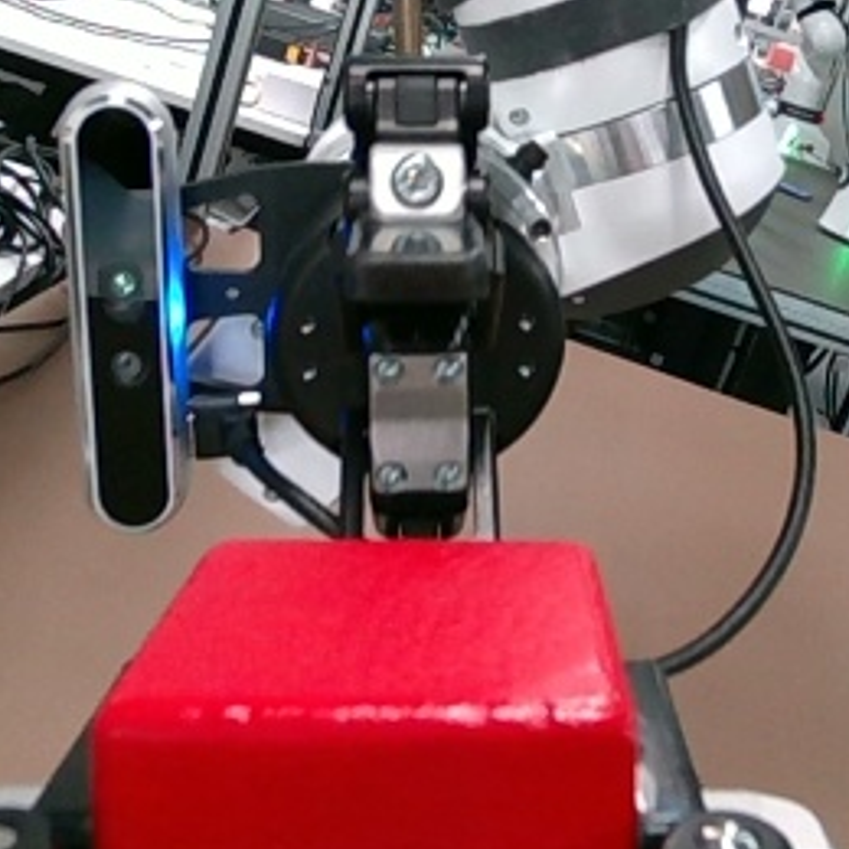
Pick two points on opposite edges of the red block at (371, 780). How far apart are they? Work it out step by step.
Actual span ≈ 4.9 cm
Opposite edges: (93, 780), (635, 780)
Span in the image = 635 - 93 = 542 px
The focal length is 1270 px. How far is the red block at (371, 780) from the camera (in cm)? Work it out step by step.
Depth = focal length × actual span / span in the image = 1270 × 4.9 / 542 = 11.5 cm
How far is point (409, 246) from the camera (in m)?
0.326
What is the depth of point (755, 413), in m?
1.378
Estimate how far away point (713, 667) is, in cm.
83.6
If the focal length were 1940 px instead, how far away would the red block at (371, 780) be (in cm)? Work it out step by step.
Depth = focal length × actual span / span in the image = 1940 × 4.9 / 542 = 17.5 cm
